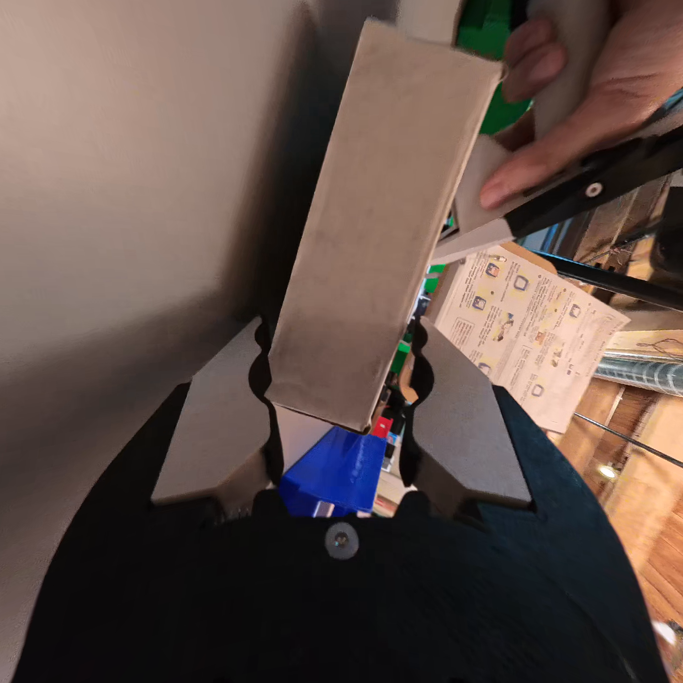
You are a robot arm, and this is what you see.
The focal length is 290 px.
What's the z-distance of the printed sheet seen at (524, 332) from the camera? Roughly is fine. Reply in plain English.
I'd say 556 millimetres.
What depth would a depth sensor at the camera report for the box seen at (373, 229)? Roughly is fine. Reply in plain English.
Maybe 112 millimetres.
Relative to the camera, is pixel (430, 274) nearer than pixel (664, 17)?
No
